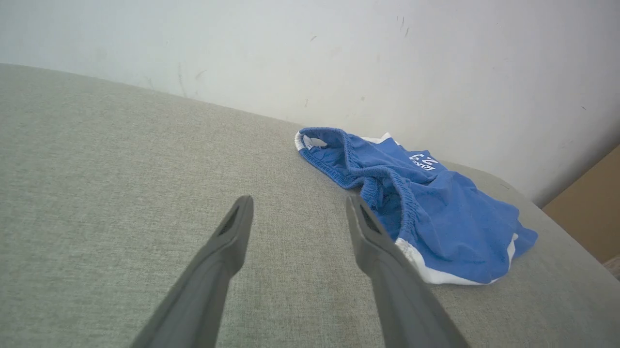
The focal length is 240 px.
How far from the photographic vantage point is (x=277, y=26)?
44.4cm

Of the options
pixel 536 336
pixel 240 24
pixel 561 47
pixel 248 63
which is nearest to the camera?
pixel 536 336

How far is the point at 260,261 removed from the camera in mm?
170

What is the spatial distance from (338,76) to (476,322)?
46.9 cm

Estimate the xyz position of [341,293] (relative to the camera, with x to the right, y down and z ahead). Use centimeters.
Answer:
(2.3, 9.3, 17.3)

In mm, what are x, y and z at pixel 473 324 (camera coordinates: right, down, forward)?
(136, 131, 191)

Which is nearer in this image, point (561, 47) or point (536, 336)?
point (536, 336)

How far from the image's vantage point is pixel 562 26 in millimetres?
513

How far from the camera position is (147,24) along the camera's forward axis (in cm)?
41.4

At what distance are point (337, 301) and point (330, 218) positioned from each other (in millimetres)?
74

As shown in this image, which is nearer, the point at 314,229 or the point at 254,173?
the point at 314,229

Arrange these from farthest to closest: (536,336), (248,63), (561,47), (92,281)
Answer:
(561,47)
(248,63)
(536,336)
(92,281)

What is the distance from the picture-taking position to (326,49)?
0.48 m

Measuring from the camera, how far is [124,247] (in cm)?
14.8

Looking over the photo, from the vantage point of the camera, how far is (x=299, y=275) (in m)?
0.17

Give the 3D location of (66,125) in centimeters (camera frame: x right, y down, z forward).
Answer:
(-23.6, -4.0, 22.1)

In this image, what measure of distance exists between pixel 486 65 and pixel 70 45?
0.87m

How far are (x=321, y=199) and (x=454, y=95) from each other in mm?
534

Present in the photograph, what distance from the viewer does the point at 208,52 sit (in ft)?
1.50

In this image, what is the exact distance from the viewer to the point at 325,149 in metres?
0.30

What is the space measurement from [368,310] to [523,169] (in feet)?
3.09

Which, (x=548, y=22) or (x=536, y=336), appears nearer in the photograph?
(x=536, y=336)

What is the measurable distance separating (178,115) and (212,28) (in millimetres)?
229
